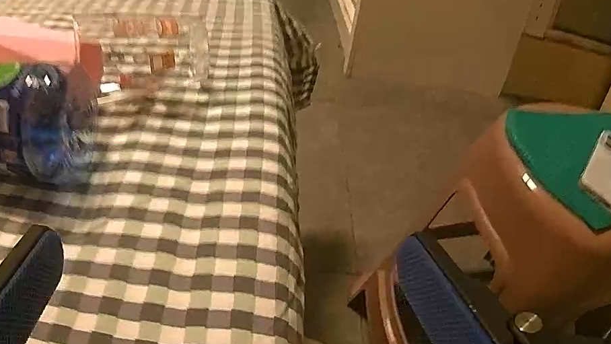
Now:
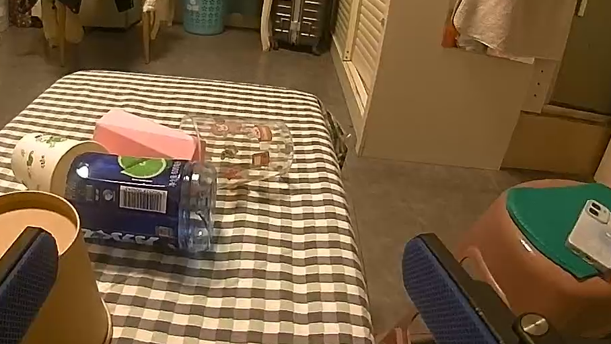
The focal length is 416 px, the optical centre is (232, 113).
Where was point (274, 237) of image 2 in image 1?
[171, 164]
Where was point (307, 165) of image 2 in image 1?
[240, 71]
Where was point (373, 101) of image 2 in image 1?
[360, 17]
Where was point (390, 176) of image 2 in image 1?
[381, 98]
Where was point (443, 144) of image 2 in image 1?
[438, 65]
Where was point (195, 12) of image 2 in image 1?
out of view
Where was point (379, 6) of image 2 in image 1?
out of view
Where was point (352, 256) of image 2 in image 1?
[275, 191]
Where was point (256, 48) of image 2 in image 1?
out of view
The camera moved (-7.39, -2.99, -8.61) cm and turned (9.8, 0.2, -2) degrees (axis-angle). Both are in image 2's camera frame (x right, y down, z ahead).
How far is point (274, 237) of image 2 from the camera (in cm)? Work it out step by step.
Same point in image 1: (171, 164)
Lens distortion: small
With the camera's turn undone = (171, 164) rotated by (-9.8, -0.2, 2) degrees = (164, 236)
Parallax in x = 164 - 274 = -110 px
Pixels from centre = 164 - 232 = -68 px
Depth = (focal length · move right - pixels from centre · move ahead) / parallax = (416 · (-7.39) - (-68) · (-8.61)) / (-110) = (-3074.24 - 585.48) / (-110) = -3659.72 / (-110) = 33.3 cm
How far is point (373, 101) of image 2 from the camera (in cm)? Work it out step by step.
Same point in image 1: (360, 17)
Lens distortion: too large to triangulate
Depth by eye ≈ 134.0 cm
